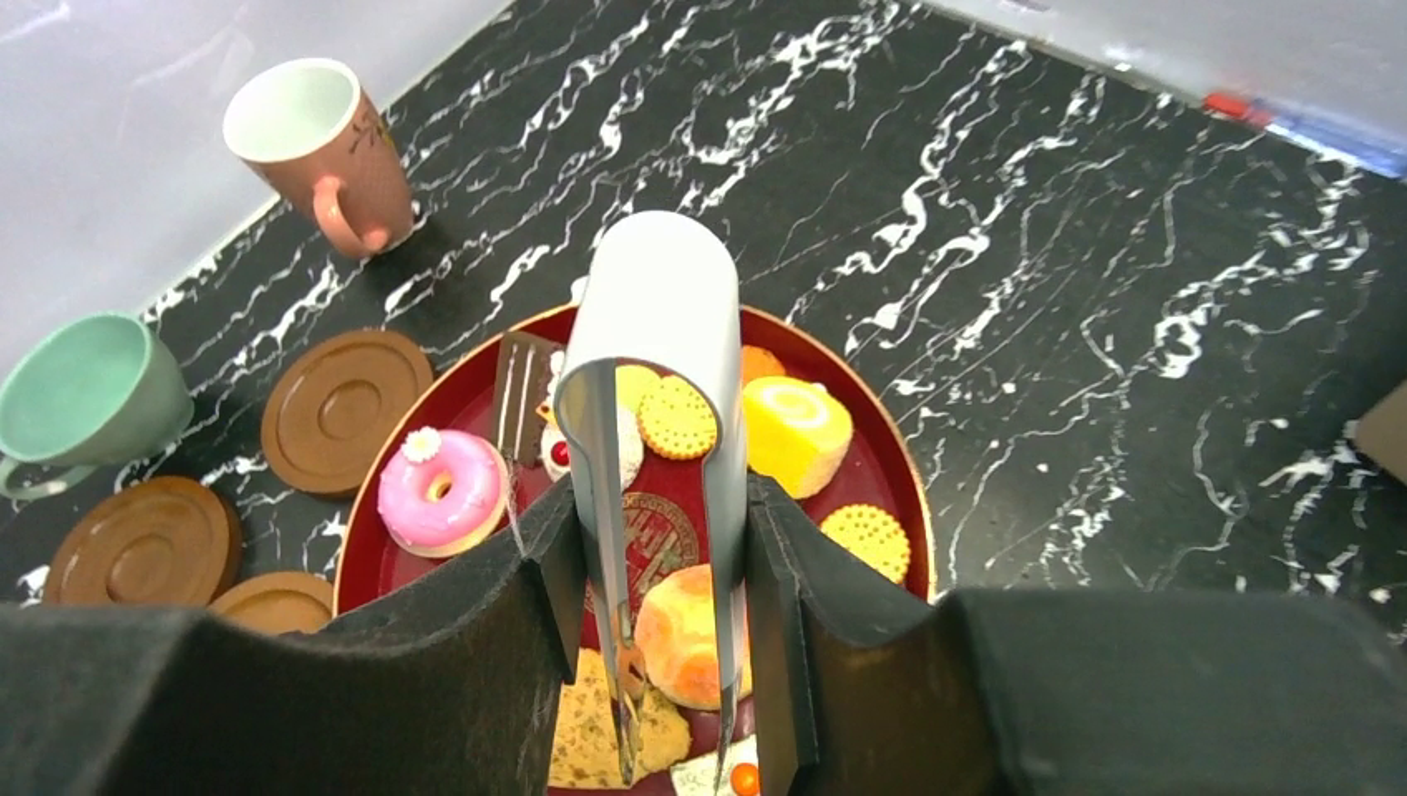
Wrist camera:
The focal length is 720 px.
Is the teal cup near 95,397 on the right-hand or left-hand side of the round tan cake in this picture?
left
camera fixed. does the pinkish cup near 339,183 move left or right to get centred horizontally?
right
If the pinkish cup near 339,183 were slid to the teal cup near 95,397, which way would it move in the image, down or up?
down
To get the teal cup near 95,397 over to the red tray near 876,480, would it have to go right or left in the image?
right
In the image, to move the round tan cake to the teal cup near 95,397, is the direction down or up?
up
